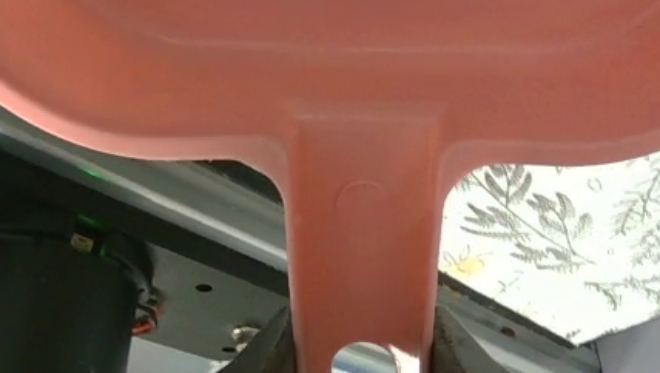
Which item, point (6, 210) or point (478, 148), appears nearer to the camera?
point (478, 148)

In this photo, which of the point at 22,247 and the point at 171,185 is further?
the point at 171,185

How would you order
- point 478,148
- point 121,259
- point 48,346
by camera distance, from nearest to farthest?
point 478,148, point 48,346, point 121,259

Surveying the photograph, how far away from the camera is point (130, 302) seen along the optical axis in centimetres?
22.2

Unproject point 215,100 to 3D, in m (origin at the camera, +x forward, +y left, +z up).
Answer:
(0.120, 0.020, 0.015)

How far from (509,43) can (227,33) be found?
2.11 inches

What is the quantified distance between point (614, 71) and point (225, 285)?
174 millimetres

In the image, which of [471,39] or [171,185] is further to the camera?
[171,185]

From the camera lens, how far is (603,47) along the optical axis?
0.123 m

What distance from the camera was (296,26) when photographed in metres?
0.130

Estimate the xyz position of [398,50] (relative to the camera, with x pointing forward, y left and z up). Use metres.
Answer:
(0.129, -0.013, 0.026)

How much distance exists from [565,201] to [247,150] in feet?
0.489

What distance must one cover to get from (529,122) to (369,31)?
3.6 centimetres

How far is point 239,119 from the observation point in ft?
0.380

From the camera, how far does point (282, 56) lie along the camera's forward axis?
0.423 ft

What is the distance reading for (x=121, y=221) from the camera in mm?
220

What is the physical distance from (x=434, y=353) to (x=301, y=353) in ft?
0.083

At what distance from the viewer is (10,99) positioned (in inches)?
4.22

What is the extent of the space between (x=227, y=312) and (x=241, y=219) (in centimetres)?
5.1

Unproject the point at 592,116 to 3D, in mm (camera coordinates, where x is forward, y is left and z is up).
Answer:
(112, -45, 12)

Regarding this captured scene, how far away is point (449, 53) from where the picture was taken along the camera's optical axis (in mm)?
127

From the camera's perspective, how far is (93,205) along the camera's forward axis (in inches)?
8.47

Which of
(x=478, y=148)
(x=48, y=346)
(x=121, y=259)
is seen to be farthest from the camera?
(x=121, y=259)
